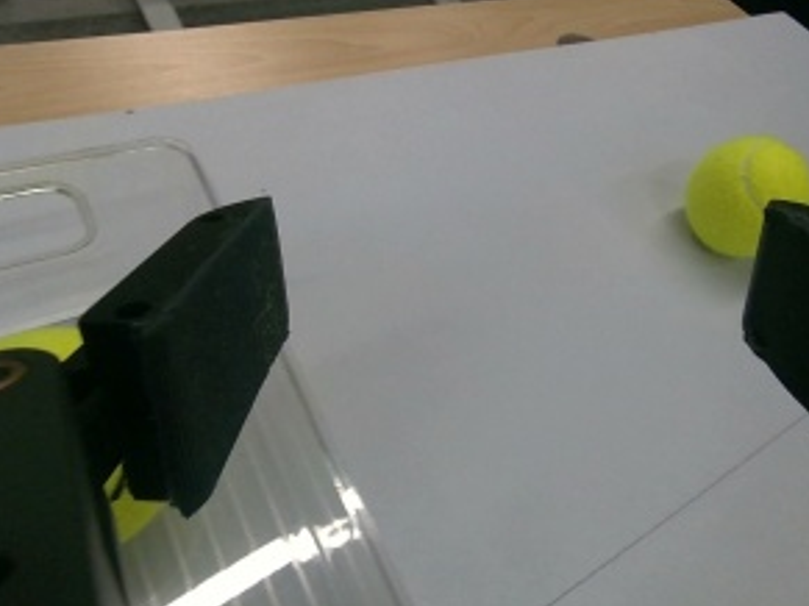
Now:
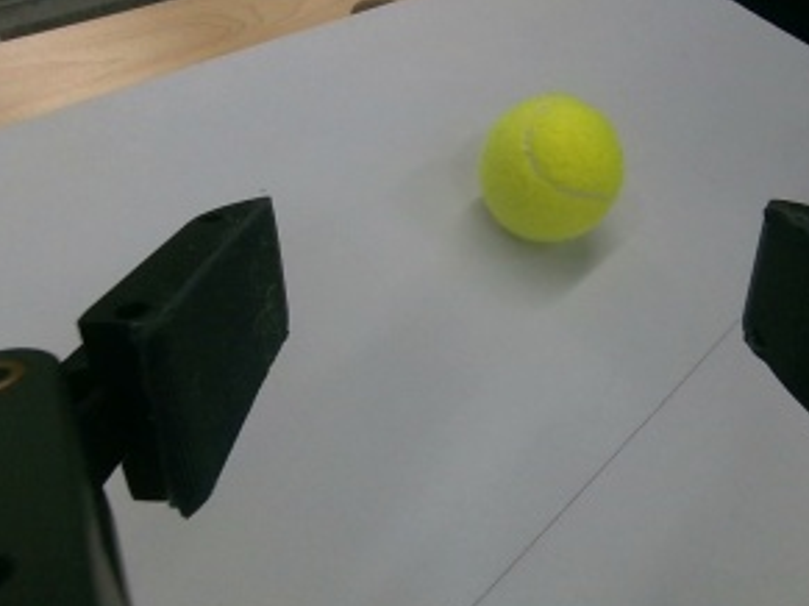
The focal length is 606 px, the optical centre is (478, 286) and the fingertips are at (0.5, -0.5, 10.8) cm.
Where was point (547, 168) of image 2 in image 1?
[759, 192]
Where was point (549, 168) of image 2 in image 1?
[760, 192]
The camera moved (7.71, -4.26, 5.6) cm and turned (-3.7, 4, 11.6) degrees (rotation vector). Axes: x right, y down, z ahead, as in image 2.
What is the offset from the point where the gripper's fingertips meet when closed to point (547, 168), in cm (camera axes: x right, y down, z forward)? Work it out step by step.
In image 1: (759, 192)
Lens distortion: small
With the camera's turn undone = (759, 192) rotated by (3.7, -4, -11.6) degrees = (685, 105)
Disparity in x = 685 - 547 = 138 px
Pixels from centre = 685 - 478 = 207 px
Depth = (focal length × move right - pixels from centre × move ahead) / disparity = (606 × 7.71 - 207 × 5.6) / 138 = (4672.26 - 1159.2) / 138 = 3513.06 / 138 = 25.5 cm
Right of the camera = (x - centre x) × depth / focal length = (547 - 478) × 25.5 / 606 = 2.9 cm
Down from the camera = (y - centre y) × depth / focal length = (168 - 286) × 25.5 / 606 = -5.0 cm
From the fingertips = (right, down, depth) - fingertips = (2.9, -5.0, 25.5) - (0.5, -0.5, 10.8) = (2.4, -4.5, 14.7) cm
Would closing now pinch that exact spot? no
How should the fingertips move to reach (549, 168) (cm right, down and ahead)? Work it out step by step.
In image 1: (760, 192)
Lens distortion: small
With the camera's turn undone = (760, 192) rotated by (3.7, -4, -11.6) degrees = (686, 105)
Disparity in x = 686 - 549 = 137 px
Pixels from centre = 686 - 478 = 208 px
Depth = (focal length × move right - pixels from centre × move ahead) / disparity = (606 × 7.71 - 208 × 5.6) / 137 = (4672.26 - 1164.8) / 137 = 3507.46 / 137 = 25.6 cm
Right of the camera = (x - centre x) × depth / focal length = (549 - 478) × 25.6 / 606 = 3.0 cm
Down from the camera = (y - centre y) × depth / focal length = (168 - 286) × 25.6 / 606 = -5.0 cm
From the fingertips = (right, down, depth) - fingertips = (3.0, -5.0, 25.6) - (0.5, -0.5, 10.8) = (2.5, -4.5, 14.8) cm
Would closing now pinch that exact spot? no
